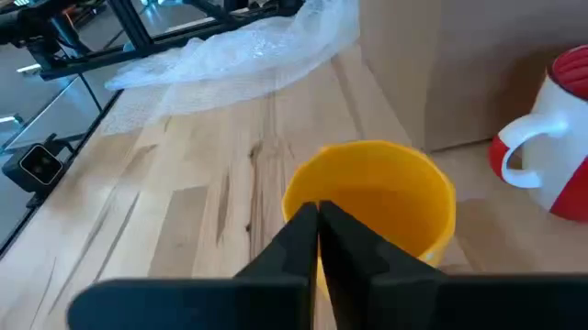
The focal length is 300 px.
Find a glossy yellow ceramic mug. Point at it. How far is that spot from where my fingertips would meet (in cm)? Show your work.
Where the fingertips would meet: at (322, 217), depth ≈ 10.9 cm
Glossy yellow ceramic mug: at (377, 177), depth ≈ 18.9 cm
Ahead = object depth - fingertip depth = 18.9 - 10.9 = 8.0 cm
Right of the fingertips ≈ 4.3 cm
Down from the fingertips ≈ -1.1 cm
Distance = √(ahead² + right² + down²) = √(8.0² + 4.3² + (-1.1)²) = 9.1 cm
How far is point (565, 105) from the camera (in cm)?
17.4
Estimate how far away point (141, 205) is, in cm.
34.8
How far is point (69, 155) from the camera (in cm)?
45.1
